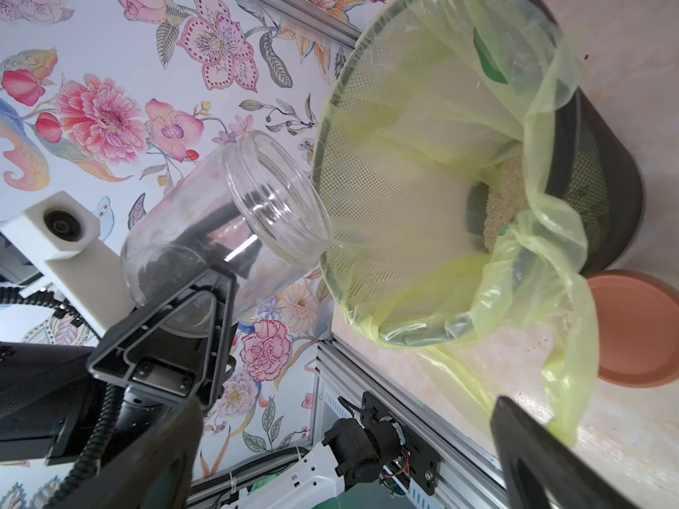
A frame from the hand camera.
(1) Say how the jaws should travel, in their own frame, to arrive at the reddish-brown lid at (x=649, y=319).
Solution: right 21.8 cm, then down 4.8 cm, then forward 10.9 cm
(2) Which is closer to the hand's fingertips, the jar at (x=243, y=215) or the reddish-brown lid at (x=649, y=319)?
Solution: the jar
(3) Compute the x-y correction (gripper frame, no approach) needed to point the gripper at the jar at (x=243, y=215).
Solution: left 4.8 cm, then up 4.2 cm
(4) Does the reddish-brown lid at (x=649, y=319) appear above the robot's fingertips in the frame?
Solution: yes
